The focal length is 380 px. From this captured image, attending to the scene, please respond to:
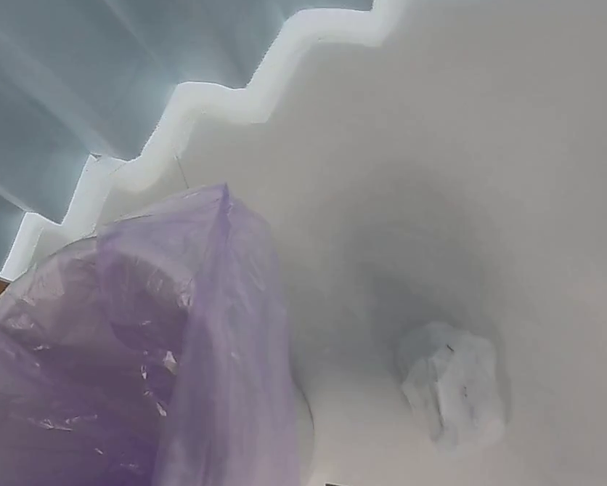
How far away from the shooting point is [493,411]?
30.7 centimetres

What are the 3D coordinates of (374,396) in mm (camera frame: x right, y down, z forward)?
(73, 138, 348)

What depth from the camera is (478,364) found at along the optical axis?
306 millimetres

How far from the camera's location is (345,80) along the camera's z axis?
524 millimetres

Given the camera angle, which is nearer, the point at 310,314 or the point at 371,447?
the point at 371,447

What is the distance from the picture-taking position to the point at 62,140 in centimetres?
52.5

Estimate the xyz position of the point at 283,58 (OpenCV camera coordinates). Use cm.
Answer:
(-1.6, -28.5, 58.4)

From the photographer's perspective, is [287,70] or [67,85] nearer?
[67,85]

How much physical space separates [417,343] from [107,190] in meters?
0.49

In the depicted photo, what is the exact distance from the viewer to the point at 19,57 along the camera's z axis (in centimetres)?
36.0

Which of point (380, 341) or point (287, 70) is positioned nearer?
point (380, 341)

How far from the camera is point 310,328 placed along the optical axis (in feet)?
1.30

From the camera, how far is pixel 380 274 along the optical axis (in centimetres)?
39.7

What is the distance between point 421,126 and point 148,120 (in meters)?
0.39

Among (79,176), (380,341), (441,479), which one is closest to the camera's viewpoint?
(441,479)

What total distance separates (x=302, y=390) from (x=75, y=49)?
50.0 cm

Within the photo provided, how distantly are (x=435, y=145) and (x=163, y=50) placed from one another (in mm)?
391

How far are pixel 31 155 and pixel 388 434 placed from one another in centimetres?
60.6

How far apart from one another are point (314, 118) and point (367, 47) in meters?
0.15

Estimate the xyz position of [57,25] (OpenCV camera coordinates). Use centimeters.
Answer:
(-27.5, -29.2, 38.1)

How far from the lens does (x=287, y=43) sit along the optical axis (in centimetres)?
59.3

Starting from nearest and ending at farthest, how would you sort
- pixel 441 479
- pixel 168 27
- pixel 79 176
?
pixel 441 479 < pixel 168 27 < pixel 79 176

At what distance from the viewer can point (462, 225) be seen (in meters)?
0.40
